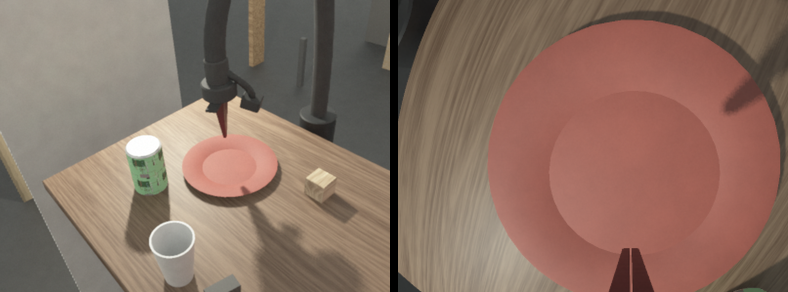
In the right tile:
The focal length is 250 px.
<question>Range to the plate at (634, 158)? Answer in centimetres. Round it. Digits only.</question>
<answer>16</answer>
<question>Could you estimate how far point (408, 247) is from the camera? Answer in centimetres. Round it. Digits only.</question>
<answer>22</answer>
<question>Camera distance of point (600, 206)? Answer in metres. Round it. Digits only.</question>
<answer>0.17</answer>
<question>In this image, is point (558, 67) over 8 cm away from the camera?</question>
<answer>yes</answer>
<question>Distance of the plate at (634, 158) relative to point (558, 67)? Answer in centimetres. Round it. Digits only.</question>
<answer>8</answer>
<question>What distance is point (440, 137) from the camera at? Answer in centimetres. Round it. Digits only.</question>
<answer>19</answer>
